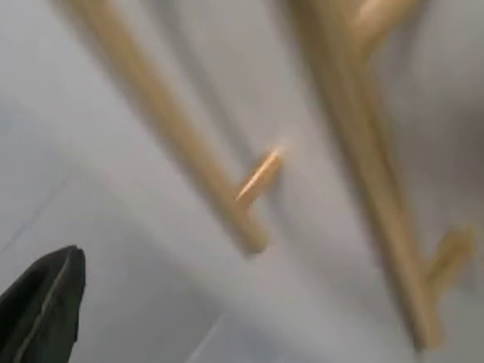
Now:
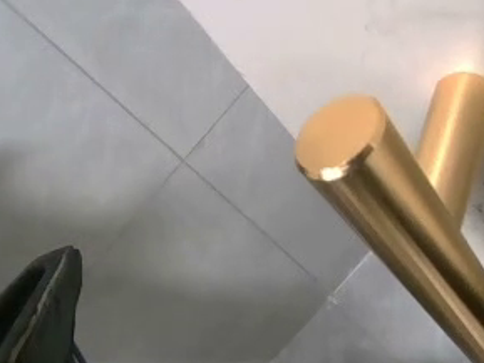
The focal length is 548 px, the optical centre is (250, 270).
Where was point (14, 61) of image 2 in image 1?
out of view
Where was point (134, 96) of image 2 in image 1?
out of view
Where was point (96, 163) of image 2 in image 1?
out of view
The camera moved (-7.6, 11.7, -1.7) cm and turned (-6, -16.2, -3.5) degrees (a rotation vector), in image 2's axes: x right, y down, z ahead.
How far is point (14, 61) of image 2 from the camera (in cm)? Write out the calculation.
Match in image 1: out of view, so can't triangulate
Estimated depth ≈ 53.5 cm
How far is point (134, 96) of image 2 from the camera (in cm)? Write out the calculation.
Match in image 1: out of view, so can't triangulate
Estimated depth ≈ 60.3 cm
